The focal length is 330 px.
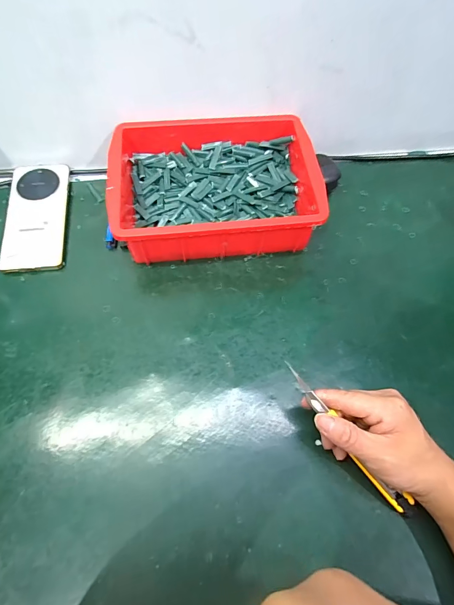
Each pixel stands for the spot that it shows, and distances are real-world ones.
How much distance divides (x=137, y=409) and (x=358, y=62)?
463 millimetres

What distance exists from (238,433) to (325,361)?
0.126 m

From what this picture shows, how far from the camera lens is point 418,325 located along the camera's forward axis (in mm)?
396

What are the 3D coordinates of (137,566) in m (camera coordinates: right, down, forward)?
(-0.076, 0.226, 0.286)

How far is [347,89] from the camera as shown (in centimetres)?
41.7

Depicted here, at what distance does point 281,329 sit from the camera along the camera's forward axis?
15.35 inches

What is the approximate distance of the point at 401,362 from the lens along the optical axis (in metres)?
0.373

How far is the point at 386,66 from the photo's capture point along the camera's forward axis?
0.394 m

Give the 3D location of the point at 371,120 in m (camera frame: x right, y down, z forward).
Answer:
(0.197, -0.249, 0.457)

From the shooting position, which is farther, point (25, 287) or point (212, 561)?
point (25, 287)

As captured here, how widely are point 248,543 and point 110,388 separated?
0.199 meters

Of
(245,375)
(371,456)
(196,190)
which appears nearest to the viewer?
(371,456)

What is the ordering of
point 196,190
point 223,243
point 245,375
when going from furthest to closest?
point 196,190, point 223,243, point 245,375

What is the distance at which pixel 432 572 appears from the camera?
29.3 centimetres

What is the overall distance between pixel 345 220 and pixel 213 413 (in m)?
0.311

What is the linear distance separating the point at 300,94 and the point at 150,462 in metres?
0.465

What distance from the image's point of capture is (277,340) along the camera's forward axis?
38.4 centimetres

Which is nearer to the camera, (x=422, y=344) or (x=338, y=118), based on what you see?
(x=422, y=344)

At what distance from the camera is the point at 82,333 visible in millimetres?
384

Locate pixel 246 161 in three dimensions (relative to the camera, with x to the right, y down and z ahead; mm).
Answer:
(27, -197, 465)

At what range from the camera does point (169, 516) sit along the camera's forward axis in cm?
30.6

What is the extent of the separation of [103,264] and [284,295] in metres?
0.230

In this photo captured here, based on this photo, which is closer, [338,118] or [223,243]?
[223,243]
